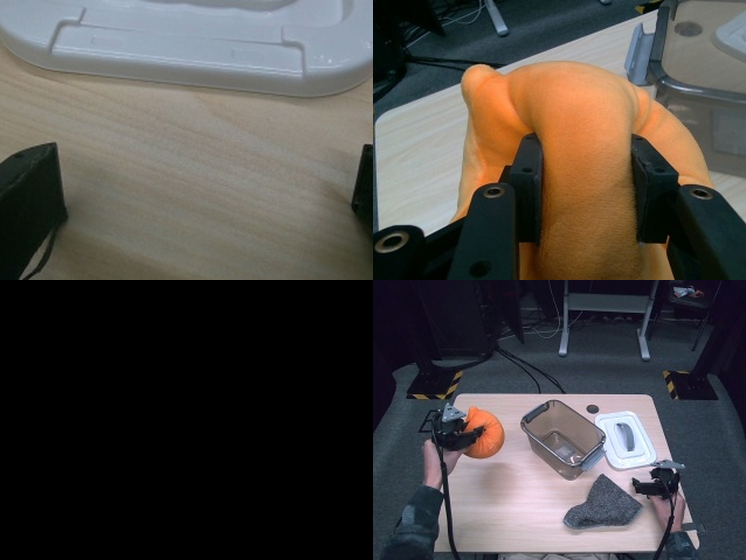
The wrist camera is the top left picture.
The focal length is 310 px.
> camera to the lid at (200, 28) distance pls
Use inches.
4.9 inches
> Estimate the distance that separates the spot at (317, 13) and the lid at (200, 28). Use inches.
2.0 inches
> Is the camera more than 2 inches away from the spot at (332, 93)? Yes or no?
yes
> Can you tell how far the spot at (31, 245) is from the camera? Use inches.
2.7 inches
